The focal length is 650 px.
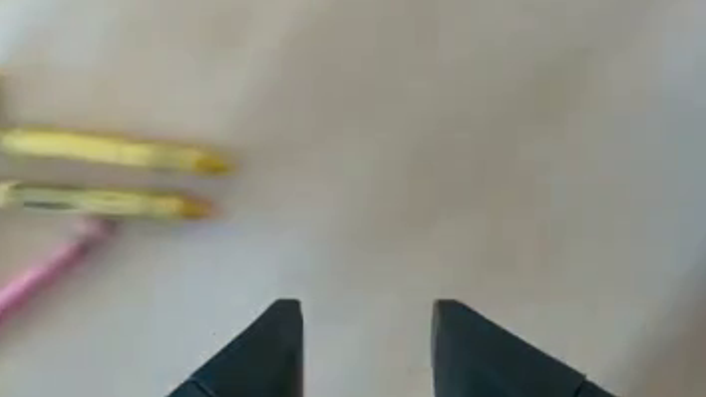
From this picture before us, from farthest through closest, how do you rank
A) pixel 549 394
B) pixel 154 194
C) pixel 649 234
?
pixel 154 194, pixel 649 234, pixel 549 394

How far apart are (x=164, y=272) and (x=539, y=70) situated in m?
0.13

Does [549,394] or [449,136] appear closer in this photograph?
[549,394]

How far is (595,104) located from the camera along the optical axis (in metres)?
0.19

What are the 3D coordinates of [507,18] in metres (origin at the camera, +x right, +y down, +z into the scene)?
(0.044, -0.051, 0.188)

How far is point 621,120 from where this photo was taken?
18.6 centimetres

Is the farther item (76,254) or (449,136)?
(76,254)

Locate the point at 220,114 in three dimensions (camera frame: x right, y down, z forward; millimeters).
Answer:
(-42, -26, 202)

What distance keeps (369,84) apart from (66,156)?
0.10m

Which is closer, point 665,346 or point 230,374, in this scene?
point 230,374

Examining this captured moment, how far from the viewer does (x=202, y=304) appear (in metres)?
0.21

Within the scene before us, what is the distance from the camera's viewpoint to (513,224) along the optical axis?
0.19m

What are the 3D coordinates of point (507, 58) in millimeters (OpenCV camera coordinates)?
(44, -40, 189)

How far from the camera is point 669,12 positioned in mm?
182

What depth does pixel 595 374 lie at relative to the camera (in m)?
0.19

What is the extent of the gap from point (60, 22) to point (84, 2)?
0.035 ft

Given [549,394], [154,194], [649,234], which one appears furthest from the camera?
[154,194]

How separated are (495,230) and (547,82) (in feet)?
0.15

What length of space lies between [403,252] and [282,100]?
59 mm

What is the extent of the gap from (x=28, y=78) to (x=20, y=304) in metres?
0.08

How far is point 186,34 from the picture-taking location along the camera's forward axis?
202 millimetres

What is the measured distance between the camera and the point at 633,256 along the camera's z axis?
0.19 m

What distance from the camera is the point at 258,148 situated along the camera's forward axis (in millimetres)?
201
